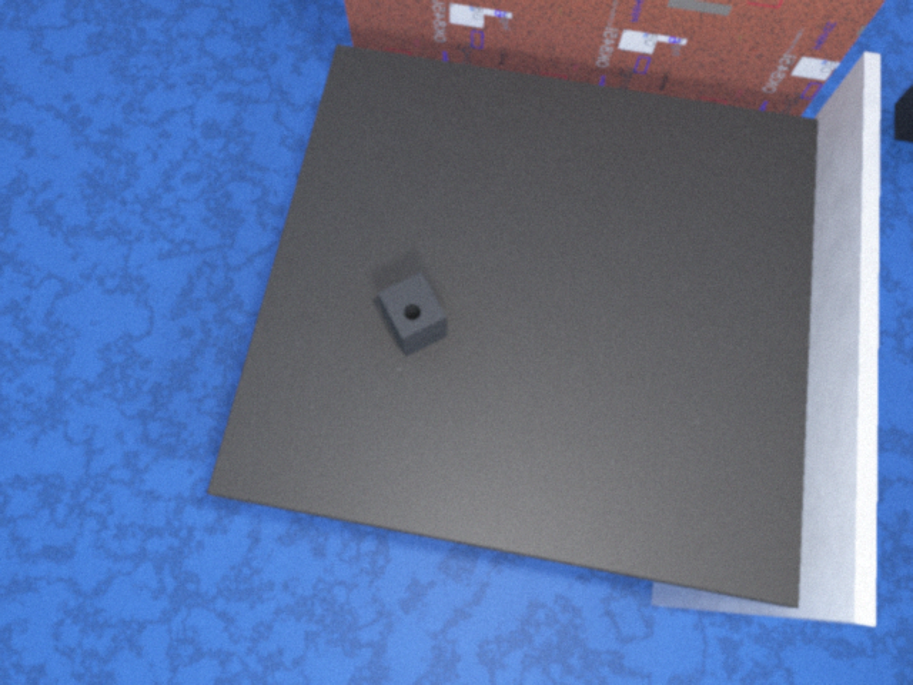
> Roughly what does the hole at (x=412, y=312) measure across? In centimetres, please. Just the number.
2.1
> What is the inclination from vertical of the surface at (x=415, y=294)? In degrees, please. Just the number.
90
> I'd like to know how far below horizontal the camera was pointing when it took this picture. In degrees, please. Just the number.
72
